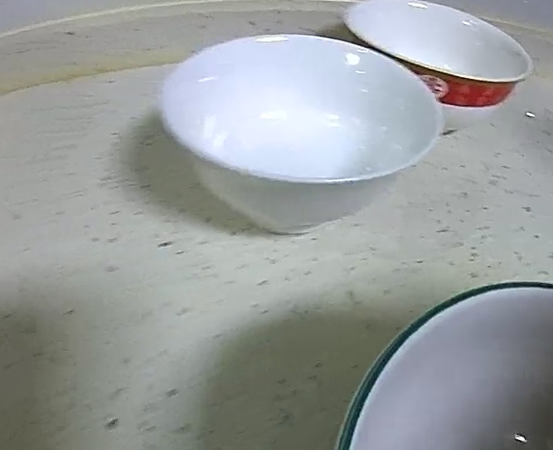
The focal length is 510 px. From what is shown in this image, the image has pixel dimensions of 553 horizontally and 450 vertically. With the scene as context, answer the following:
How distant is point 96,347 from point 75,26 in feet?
0.716

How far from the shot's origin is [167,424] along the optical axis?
158 millimetres

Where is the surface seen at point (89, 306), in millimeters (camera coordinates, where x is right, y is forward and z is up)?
(-74, 190, -28)

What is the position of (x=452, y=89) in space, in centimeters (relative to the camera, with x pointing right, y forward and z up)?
(8.1, 23.6, 7.0)

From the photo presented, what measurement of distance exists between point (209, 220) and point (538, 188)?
17.8cm

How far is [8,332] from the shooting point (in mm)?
181

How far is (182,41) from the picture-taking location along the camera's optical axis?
31.7 cm

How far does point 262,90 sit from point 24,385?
159 mm

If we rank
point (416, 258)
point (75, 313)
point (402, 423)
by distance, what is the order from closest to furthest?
point (402, 423) < point (75, 313) < point (416, 258)

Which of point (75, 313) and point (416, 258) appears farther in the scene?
point (416, 258)

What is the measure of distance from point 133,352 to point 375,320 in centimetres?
9.2

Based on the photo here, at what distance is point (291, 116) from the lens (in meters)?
0.245

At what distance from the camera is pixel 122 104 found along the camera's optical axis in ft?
0.953

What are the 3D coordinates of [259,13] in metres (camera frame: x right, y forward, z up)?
(-0.016, 0.314, 0.138)

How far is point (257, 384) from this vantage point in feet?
0.556

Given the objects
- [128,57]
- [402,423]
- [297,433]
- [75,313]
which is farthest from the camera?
[128,57]

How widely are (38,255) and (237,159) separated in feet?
0.318

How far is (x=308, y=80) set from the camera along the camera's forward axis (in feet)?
0.786

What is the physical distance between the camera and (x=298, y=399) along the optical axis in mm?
166

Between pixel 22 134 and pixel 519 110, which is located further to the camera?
pixel 519 110

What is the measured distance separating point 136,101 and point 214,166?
0.144 m

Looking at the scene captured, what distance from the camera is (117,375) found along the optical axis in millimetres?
170
